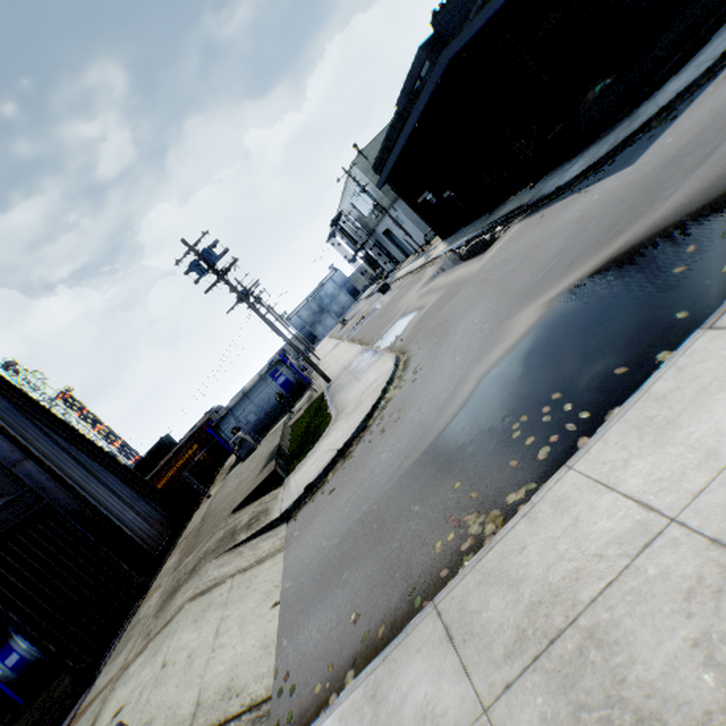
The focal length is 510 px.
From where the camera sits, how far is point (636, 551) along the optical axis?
143 inches

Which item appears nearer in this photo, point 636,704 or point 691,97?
point 636,704

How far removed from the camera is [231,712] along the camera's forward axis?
6.41 meters

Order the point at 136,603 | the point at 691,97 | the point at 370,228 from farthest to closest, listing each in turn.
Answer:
the point at 370,228 > the point at 136,603 > the point at 691,97

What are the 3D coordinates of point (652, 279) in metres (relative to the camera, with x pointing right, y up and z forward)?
(3.94, 1.14, 7.18)

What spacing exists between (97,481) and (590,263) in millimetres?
18826

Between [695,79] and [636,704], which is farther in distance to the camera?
[695,79]

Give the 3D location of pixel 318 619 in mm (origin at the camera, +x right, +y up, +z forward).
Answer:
(-632, -3593, 6992)

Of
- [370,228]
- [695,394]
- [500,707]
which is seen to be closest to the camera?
[500,707]

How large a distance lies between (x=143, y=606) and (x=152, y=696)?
26.0ft

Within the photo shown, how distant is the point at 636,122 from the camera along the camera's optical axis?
49.7 feet

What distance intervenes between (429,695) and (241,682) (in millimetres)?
4094

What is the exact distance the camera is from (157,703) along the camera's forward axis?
293 inches

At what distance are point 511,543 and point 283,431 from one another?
1739cm

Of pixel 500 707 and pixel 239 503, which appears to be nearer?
pixel 500 707

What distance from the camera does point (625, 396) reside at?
5.54 metres

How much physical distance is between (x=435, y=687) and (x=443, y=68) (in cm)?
1953

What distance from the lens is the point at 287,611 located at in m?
8.05

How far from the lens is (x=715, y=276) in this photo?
601 centimetres

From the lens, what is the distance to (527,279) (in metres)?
12.2

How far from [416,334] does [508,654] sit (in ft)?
47.6

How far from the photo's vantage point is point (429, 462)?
8.24m

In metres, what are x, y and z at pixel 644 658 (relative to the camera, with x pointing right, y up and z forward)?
(1.63, -1.72, 3.00)
